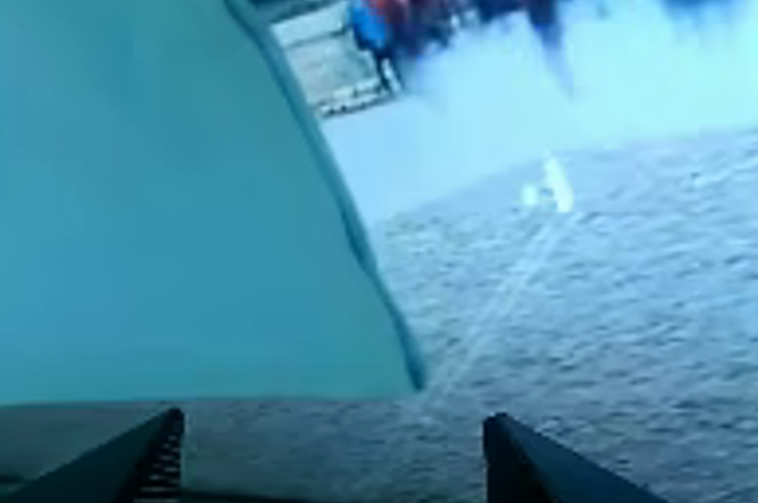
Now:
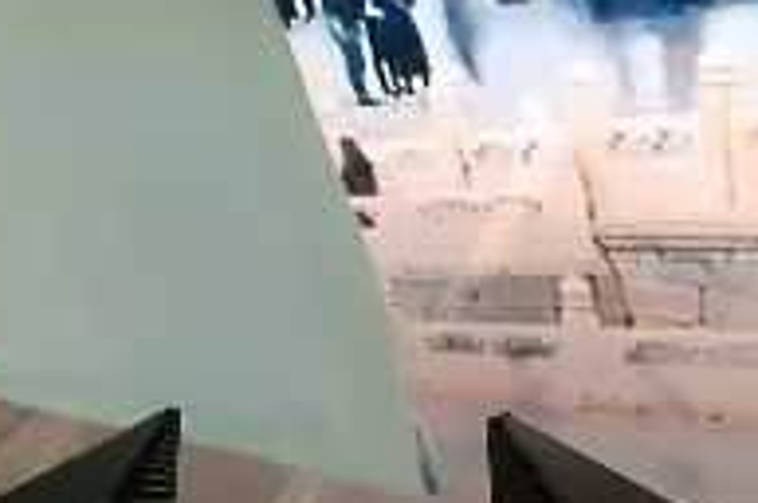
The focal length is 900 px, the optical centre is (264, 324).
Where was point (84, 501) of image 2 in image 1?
on the gripper
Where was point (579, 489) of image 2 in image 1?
on the gripper
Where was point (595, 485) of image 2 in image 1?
on the gripper
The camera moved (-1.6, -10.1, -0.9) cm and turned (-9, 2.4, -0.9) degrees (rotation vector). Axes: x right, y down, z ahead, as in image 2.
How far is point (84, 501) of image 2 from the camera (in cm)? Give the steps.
In image 1: it moves with the camera, so can't triangulate
Depth ≈ 13.5 cm
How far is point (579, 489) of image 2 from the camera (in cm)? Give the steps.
In image 1: it moves with the camera, so can't triangulate
Depth ≈ 14.0 cm
